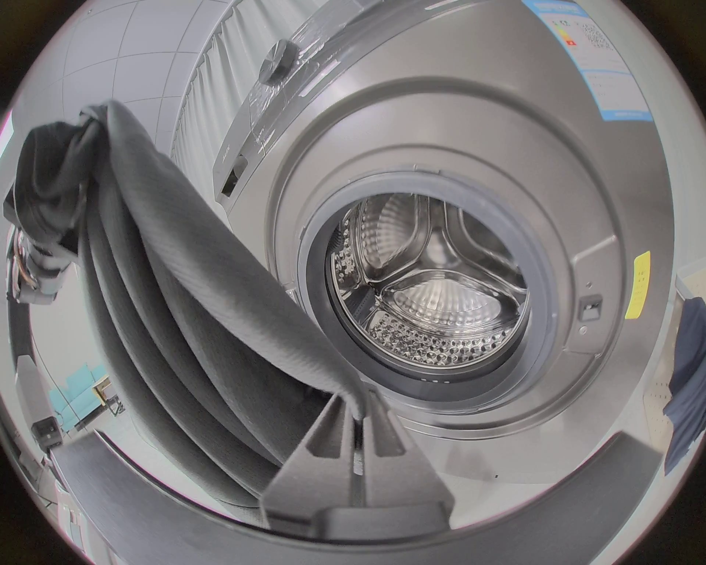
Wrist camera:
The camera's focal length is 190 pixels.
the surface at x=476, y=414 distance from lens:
0.20 m
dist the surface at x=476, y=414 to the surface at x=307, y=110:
0.42 m
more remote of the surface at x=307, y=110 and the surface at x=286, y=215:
the surface at x=286, y=215
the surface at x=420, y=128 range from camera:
0.12 m
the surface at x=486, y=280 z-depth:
0.40 m
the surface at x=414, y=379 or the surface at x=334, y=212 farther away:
the surface at x=414, y=379
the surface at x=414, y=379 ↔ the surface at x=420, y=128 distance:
0.35 m
